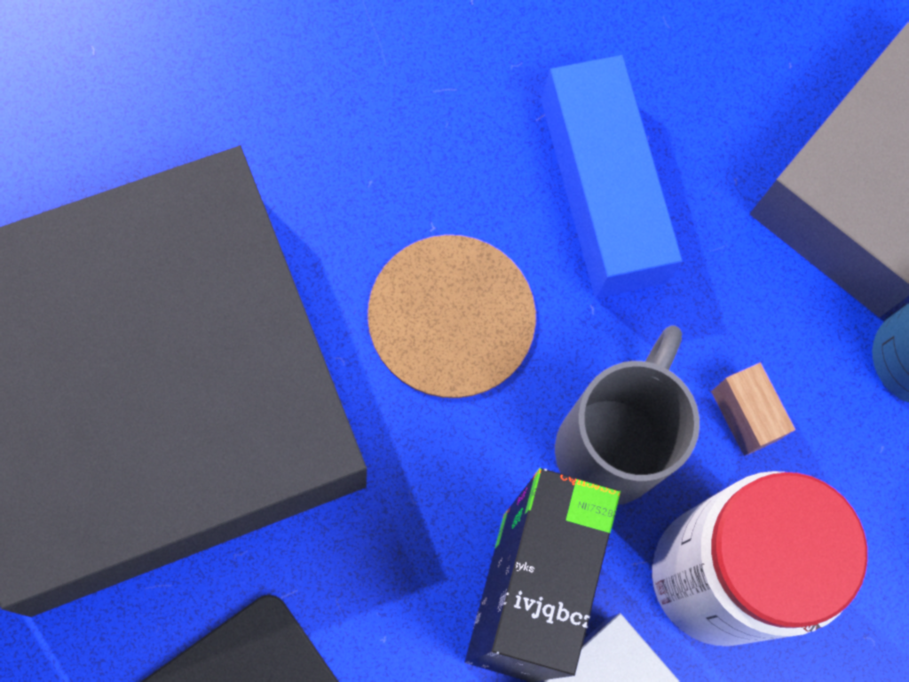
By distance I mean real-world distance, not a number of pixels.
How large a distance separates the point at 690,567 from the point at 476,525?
14.6 cm

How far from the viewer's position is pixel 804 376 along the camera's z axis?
85.4 cm

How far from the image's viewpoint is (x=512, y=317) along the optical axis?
33.32 inches

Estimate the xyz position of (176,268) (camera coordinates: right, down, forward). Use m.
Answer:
(-0.154, -0.040, 0.773)

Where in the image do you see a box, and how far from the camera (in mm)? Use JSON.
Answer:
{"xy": [543, 578], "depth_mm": 643}

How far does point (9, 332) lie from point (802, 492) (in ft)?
1.40

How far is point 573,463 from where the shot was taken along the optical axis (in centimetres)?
78.4

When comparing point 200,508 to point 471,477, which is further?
point 471,477

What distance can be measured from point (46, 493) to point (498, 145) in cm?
34.8

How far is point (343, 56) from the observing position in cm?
88.7

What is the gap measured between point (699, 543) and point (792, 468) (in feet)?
0.53

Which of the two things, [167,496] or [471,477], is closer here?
[167,496]

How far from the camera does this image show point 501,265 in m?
0.85

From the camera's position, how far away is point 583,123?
83.7 centimetres

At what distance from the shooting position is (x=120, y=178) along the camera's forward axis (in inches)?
33.70

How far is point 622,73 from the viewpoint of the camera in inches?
33.34

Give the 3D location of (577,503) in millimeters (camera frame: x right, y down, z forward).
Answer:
(58, 76, 653)
